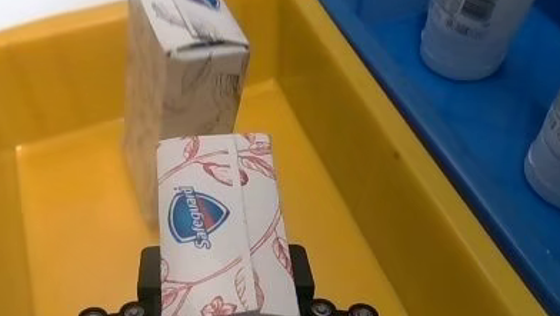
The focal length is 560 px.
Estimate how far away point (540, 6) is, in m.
0.355
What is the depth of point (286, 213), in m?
0.278
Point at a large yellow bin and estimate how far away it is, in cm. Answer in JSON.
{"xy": [50, 233], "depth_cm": 27.8}
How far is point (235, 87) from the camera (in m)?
0.217
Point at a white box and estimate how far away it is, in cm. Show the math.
Pixel: (230, 310)
Endpoints: (161, 262), (288, 256)
Span in the image = √((288 - 161)² + (262 - 256)²) = 127 px
Actual span ≈ 3.4 cm
Distance from the camera = focal length × actual span / span in the image = 560 × 3.4 / 127 = 15.0 cm
